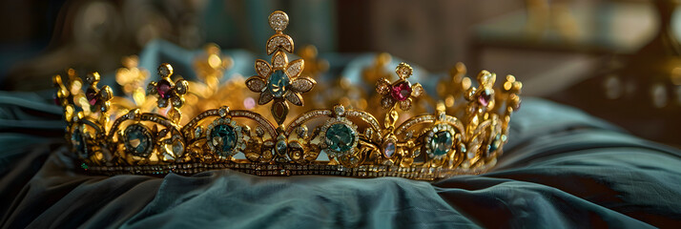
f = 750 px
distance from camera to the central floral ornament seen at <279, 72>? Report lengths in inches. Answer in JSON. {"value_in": 11.3}
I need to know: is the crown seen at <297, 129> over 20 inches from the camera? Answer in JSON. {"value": false}
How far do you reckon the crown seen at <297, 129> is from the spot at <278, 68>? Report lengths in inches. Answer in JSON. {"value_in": 1.0}
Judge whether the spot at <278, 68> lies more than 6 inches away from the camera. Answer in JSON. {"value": true}
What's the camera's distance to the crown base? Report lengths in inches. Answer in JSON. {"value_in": 11.6}
